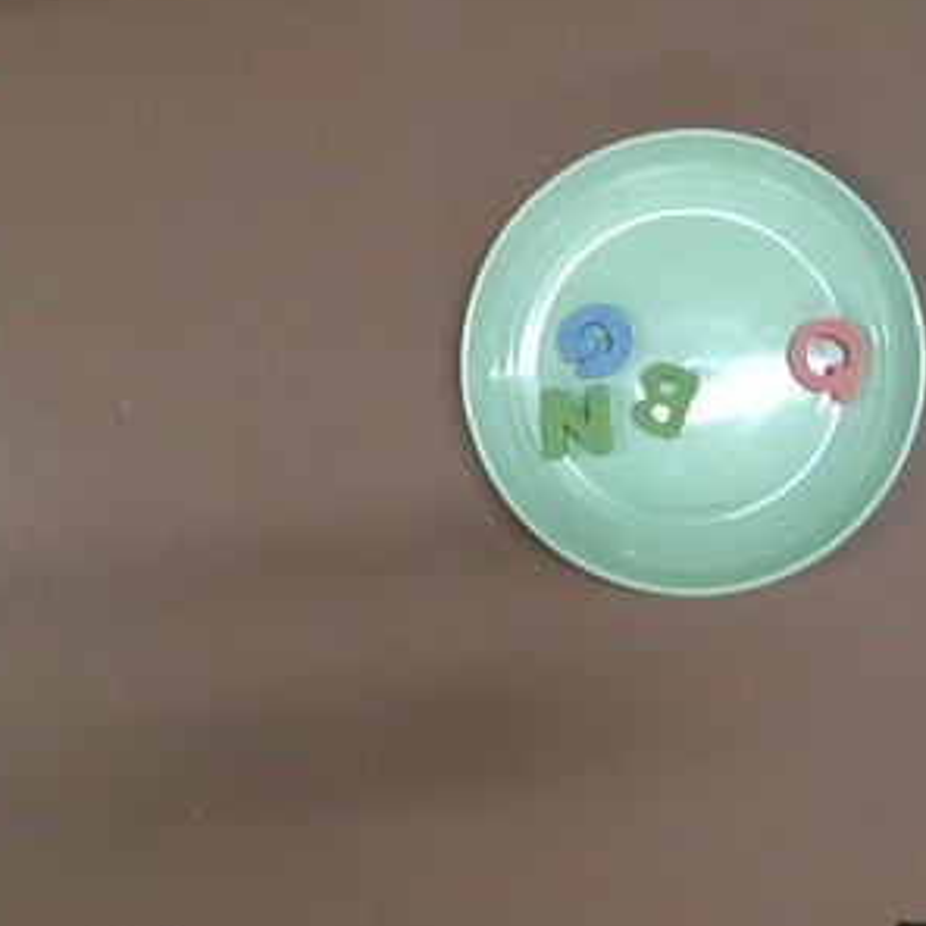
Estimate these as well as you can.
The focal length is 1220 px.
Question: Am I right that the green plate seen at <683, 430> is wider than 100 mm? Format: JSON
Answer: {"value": true}

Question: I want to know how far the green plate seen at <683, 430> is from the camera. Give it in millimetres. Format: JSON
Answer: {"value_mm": 530}

